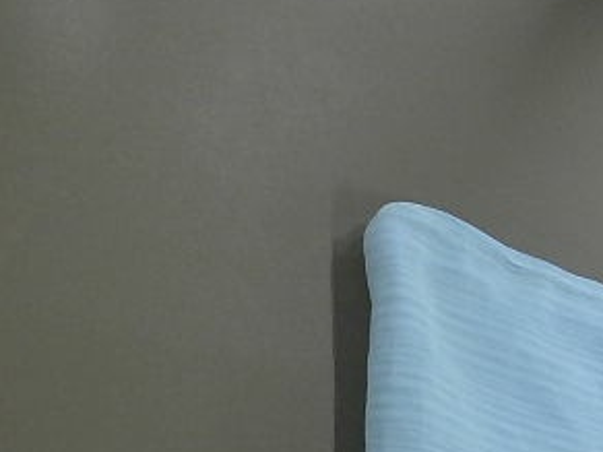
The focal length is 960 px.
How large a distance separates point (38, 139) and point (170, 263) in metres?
0.064

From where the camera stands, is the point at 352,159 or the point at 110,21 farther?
the point at 352,159

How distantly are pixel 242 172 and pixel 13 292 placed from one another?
0.106 meters

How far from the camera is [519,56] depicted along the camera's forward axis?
48.4 cm

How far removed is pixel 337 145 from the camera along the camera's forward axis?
0.405 meters

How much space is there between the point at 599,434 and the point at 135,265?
0.707ft

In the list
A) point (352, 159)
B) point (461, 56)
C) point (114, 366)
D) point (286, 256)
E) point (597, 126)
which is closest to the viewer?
point (114, 366)

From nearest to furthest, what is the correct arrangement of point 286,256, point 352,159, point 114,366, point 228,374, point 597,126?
point 114,366
point 228,374
point 286,256
point 352,159
point 597,126

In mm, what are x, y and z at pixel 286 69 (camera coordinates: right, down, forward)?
(-7, -65, 406)

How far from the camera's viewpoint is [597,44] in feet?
1.705

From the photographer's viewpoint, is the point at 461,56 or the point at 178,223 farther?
the point at 461,56

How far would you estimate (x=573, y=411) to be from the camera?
0.412 metres

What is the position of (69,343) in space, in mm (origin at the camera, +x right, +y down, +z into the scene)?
(-77, 39, 311)

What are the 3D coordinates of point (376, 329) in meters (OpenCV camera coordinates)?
(0.029, 0.040, 0.370)

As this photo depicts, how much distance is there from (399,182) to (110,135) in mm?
129

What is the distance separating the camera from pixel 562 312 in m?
0.430

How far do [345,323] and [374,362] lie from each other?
1.9 cm

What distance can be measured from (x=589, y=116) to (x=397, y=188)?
135 millimetres

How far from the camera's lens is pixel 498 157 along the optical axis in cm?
45.0

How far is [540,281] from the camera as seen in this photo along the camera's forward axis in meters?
0.429

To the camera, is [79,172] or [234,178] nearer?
[79,172]

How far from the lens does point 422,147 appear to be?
0.429 meters

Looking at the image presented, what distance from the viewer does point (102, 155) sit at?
34.6 cm
